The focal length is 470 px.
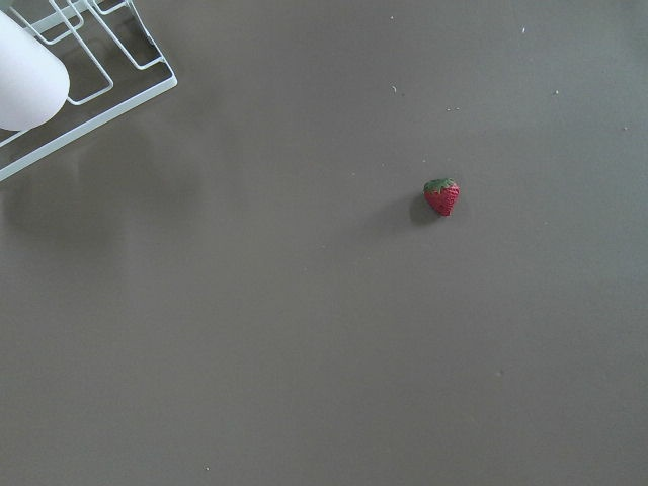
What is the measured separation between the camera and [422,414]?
1.395 ft

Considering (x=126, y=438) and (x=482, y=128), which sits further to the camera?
(x=482, y=128)

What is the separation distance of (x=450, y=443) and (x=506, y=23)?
1.454ft

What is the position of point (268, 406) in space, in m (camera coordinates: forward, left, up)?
(0.420, 0.050, -0.143)

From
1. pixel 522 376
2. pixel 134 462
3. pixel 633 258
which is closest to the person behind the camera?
pixel 134 462

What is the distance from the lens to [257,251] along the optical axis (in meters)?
0.450

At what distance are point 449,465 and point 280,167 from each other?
1.041 ft

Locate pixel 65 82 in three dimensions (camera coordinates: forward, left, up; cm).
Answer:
(39.0, 21.5, 13.6)

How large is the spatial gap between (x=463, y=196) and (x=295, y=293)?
0.193 meters

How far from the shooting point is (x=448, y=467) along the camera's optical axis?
1.367 ft

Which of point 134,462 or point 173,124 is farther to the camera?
point 173,124

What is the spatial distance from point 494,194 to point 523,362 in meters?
0.165

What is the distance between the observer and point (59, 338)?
42.4 centimetres

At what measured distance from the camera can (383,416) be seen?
423 millimetres

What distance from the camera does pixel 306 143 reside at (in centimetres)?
47.7

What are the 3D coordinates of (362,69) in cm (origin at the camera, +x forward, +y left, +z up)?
(49.8, -4.1, 18.7)

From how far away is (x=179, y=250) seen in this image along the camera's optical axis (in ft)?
1.465

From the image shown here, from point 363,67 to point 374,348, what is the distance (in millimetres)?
291

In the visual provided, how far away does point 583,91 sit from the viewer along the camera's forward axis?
506 millimetres

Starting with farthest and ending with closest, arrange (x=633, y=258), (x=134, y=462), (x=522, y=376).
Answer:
(x=633, y=258), (x=522, y=376), (x=134, y=462)

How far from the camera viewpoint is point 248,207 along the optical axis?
459 millimetres

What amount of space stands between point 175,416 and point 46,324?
14.5 centimetres
